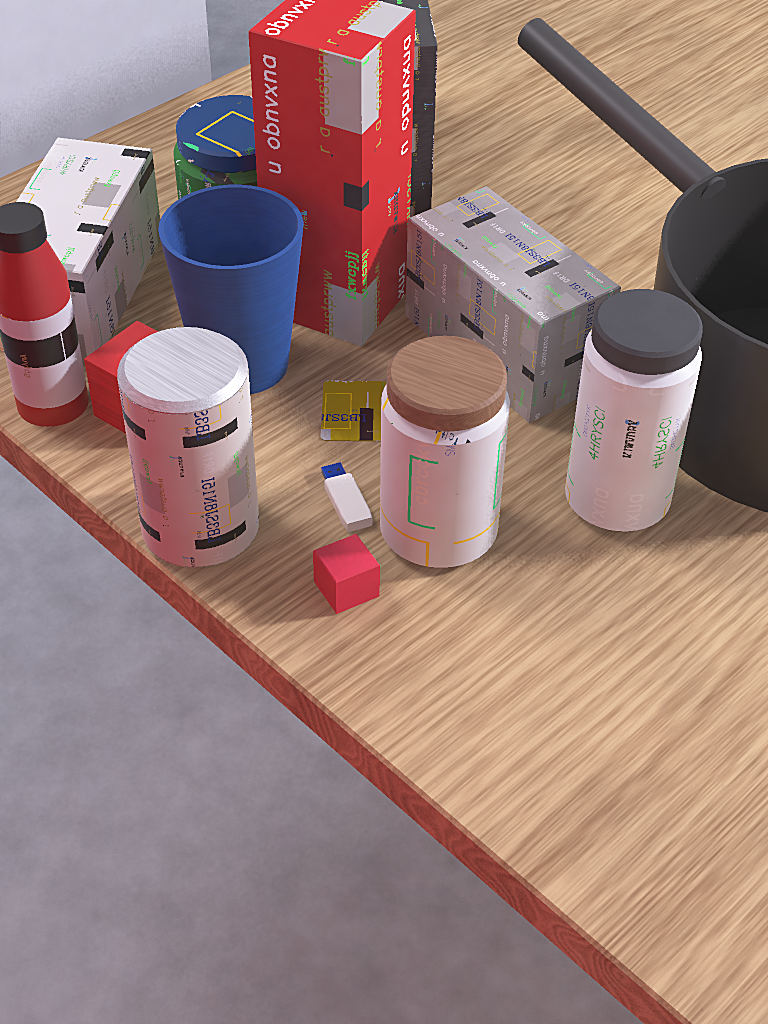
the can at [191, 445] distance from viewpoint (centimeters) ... 74.8
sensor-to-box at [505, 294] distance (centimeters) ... 86.6
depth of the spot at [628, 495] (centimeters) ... 81.3
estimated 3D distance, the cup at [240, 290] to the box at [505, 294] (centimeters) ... 15.4
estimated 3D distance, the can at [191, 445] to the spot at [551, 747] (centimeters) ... 23.5
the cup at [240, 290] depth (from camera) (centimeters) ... 84.8
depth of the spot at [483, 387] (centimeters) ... 74.7
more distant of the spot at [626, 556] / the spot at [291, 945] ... spot at [291, 945]
